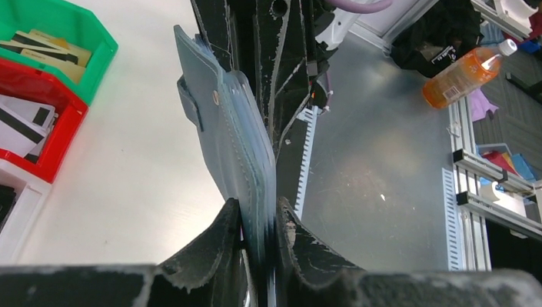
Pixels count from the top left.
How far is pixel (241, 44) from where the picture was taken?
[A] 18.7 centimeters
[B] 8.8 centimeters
[A] 18.7 centimeters
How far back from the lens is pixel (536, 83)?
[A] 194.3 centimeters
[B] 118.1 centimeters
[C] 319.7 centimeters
[C] 319.7 centimeters
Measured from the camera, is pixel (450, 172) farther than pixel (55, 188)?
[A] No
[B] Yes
[B] Yes
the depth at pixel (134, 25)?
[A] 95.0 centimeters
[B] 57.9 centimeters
[B] 57.9 centimeters
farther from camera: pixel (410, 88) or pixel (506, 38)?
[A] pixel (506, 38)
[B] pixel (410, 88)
[A] pixel (506, 38)
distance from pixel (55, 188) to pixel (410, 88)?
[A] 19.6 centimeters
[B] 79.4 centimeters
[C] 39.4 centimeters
[B] 79.4 centimeters
